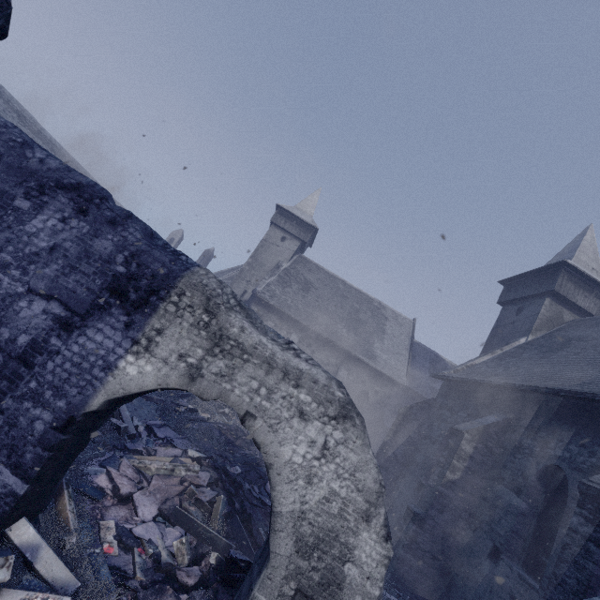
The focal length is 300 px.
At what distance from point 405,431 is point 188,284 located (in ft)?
44.1

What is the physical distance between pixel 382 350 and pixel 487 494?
15.0 metres

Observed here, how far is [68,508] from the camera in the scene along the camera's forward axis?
4.45 meters

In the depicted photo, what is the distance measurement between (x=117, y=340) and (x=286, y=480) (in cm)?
281

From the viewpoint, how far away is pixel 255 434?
3.73 meters

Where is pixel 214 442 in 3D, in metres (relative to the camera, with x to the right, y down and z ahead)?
(-3.06, 5.10, 10.71)

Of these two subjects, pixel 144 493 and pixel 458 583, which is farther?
pixel 458 583

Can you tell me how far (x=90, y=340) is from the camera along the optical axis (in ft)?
13.1

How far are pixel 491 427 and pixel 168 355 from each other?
33.8 feet

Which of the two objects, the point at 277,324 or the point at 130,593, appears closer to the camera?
the point at 130,593

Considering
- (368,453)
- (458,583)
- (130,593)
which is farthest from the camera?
(458,583)

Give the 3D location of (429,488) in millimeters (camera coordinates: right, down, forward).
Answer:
(4112, 5982, 9500)

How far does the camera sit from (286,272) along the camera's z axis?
25656mm

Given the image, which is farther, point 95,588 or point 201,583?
point 201,583

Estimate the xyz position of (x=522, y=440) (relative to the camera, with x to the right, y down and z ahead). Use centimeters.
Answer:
(666, 419, 898)

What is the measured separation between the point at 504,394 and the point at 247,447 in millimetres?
9617

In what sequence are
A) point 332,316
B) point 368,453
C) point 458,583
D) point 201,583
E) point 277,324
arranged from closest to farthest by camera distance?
point 368,453
point 201,583
point 458,583
point 277,324
point 332,316

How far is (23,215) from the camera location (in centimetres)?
437

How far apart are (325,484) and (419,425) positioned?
1213 centimetres

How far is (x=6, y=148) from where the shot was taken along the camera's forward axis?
4.62 metres

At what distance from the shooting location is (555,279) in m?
15.2

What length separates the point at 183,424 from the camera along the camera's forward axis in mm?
10336

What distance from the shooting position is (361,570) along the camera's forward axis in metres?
3.37
